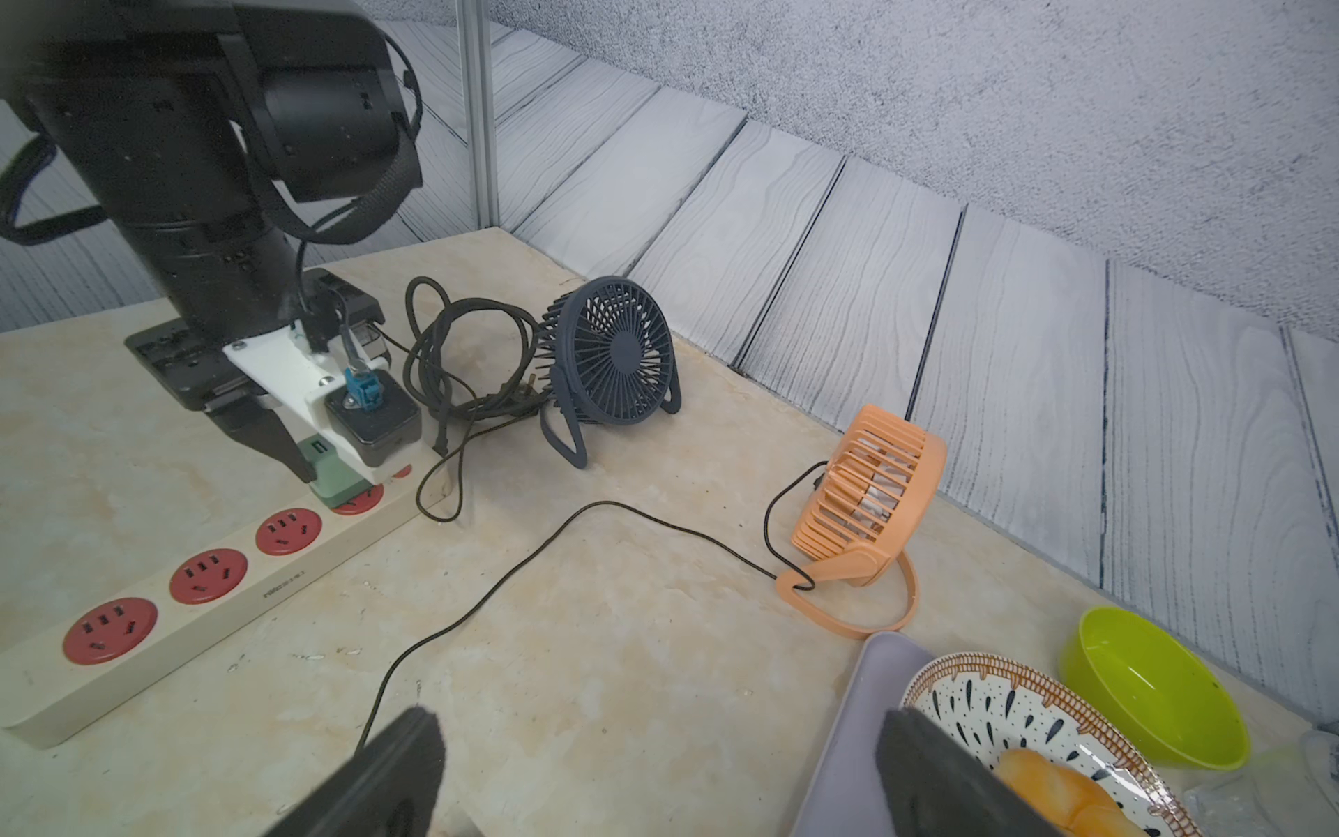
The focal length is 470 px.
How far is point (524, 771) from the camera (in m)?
0.276
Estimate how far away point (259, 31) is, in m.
0.178
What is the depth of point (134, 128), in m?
0.173
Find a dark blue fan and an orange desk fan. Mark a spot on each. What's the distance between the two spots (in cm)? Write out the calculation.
Dark blue fan: pixel (607, 347), depth ≈ 41.3 cm
Orange desk fan: pixel (872, 498), depth ≈ 32.7 cm
Offset across the image ≈ 22.6 cm
Depth offset = 41.3 − 32.7 = 8.6 cm
Distance = √(offset across the image² + depth offset²) = √(22.6² + 8.6²) = 24.2 cm
